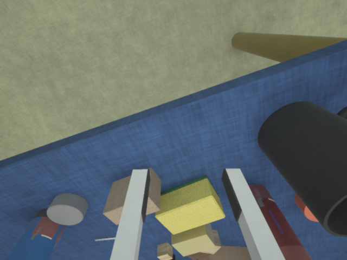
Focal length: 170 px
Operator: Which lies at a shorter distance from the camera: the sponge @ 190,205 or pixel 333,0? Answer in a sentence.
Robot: The sponge @ 190,205 is nearer.
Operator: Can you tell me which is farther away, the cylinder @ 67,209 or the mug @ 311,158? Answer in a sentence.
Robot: I think the cylinder.
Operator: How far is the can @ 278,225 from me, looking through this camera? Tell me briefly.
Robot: 8.4 in.
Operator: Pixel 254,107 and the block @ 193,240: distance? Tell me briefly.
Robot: roughly 8.6 in
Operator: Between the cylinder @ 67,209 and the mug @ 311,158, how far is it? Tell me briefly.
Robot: ~12.2 in
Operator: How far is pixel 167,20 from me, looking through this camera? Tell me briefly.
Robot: 35.9 in.
